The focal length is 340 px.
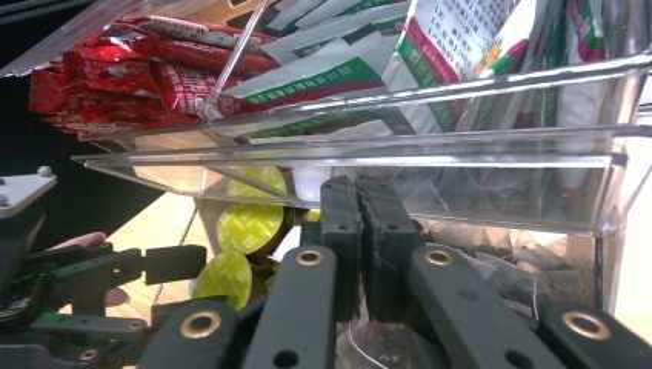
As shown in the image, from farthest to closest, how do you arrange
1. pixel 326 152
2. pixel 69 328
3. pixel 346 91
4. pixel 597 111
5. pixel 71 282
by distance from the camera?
pixel 71 282
pixel 69 328
pixel 346 91
pixel 326 152
pixel 597 111

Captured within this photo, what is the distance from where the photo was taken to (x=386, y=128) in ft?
0.345

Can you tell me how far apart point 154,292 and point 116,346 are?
10.41 inches

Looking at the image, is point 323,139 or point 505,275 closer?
point 323,139

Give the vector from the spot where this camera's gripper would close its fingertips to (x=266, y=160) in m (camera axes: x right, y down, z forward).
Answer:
(-0.034, -0.017, 0.031)

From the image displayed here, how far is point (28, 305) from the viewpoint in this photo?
16.1cm

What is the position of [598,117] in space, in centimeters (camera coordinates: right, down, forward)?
(6.1, -1.5, 7.3)

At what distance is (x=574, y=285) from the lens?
0.175m

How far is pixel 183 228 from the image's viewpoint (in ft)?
1.646

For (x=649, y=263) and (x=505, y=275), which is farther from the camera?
(x=649, y=263)

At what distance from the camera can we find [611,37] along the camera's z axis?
7.7 cm

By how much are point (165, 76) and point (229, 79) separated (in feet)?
0.083

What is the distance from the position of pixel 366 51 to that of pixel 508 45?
4.0 centimetres

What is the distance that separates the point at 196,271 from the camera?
244 millimetres

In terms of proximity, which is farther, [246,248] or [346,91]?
[246,248]

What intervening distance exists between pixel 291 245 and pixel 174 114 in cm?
11.6

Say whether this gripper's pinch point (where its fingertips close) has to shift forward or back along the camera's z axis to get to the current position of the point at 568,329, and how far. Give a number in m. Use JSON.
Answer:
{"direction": "back", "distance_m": 0.058}

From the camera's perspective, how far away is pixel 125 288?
1.380 ft

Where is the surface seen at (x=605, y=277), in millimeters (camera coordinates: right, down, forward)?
(103, 34, 122)

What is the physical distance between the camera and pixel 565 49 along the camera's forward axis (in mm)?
94

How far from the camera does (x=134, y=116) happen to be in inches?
6.32

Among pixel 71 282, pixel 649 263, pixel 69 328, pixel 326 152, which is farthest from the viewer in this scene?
pixel 649 263

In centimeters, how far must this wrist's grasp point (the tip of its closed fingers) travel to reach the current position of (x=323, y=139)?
2.5

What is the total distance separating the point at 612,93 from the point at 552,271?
14.8cm

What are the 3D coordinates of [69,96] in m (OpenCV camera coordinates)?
(-0.142, -0.049, 0.184)

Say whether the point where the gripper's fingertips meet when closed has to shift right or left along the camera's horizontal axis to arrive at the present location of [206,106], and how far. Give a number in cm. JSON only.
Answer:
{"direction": "left", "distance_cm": 5.6}

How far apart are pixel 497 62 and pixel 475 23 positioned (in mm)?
40
